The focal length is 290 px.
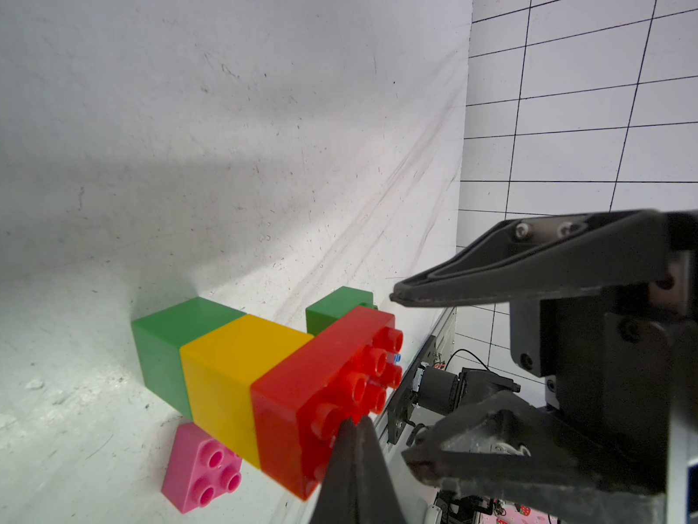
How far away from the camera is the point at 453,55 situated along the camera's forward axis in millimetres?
470

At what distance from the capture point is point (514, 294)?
0.313 ft

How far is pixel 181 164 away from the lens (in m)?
0.134

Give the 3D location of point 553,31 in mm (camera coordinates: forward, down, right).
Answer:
(514, -372, 351)

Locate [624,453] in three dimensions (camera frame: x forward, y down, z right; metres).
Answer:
(0.111, 0.067, 0.103)

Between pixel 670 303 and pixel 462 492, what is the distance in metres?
0.095

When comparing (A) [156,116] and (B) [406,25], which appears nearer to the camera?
(A) [156,116]

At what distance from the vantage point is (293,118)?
0.625 ft

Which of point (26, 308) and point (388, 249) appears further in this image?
point (388, 249)

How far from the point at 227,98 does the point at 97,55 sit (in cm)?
5.4

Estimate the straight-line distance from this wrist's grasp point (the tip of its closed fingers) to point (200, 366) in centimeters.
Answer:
5.3

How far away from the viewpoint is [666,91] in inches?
18.12

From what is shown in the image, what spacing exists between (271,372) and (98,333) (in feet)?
0.254

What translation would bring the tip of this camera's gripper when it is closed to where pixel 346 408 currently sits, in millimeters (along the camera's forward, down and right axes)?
(-3, -8, 1)

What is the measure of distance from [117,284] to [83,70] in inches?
2.88

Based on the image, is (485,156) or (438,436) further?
(485,156)

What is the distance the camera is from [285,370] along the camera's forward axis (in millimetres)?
95

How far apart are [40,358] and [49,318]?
1.3 centimetres

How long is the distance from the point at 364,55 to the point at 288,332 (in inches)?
9.39

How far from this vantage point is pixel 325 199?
0.757ft

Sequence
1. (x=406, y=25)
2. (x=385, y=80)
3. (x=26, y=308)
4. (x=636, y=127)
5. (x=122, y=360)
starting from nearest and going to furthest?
(x=26, y=308), (x=122, y=360), (x=385, y=80), (x=406, y=25), (x=636, y=127)

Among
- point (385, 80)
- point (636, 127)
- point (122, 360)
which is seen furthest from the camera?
point (636, 127)

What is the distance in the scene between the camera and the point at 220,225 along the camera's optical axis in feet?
0.508

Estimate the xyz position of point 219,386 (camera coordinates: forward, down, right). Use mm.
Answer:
(98, 39, -43)

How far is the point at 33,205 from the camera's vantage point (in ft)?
0.312

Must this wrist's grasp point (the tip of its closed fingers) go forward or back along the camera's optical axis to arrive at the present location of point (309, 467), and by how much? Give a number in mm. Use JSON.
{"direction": "back", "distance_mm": 23}

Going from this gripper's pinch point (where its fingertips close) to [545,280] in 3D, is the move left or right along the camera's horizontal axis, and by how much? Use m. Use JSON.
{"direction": "right", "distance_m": 0.064}
